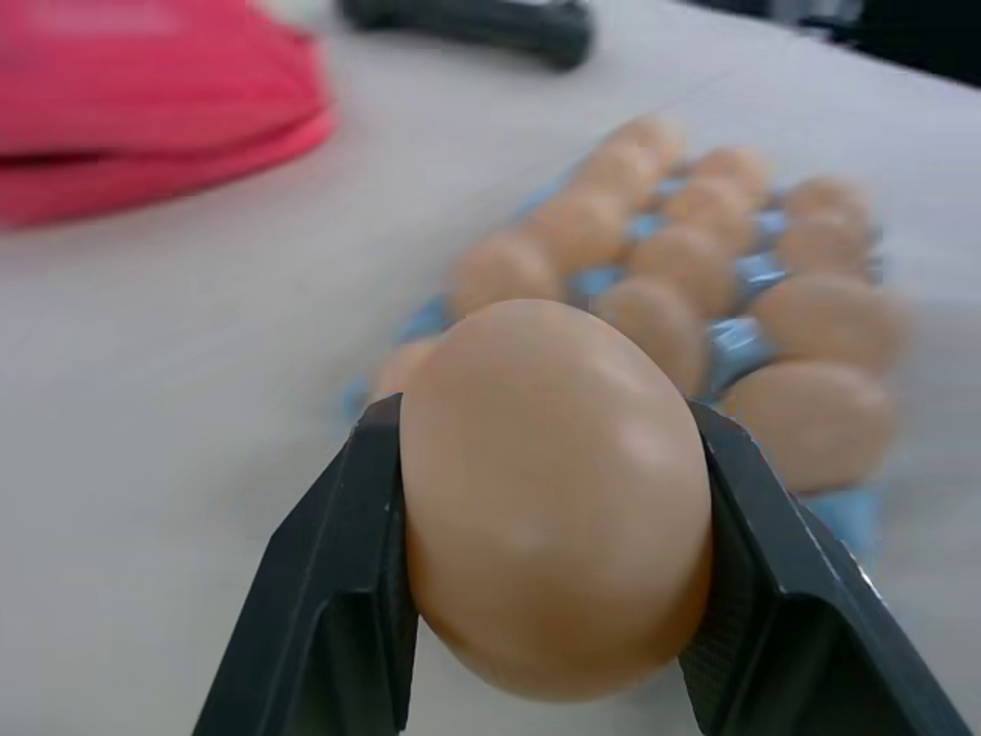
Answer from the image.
Across, is the egg located at <552, 497> bigger than 53 mm? Return a boolean.
False
What is the true length of the egg located at <552, 497>, not its size in pixels? Report lengths in millimeters. Roughly is fine. Reply in plain English.
It's about 48 mm long.
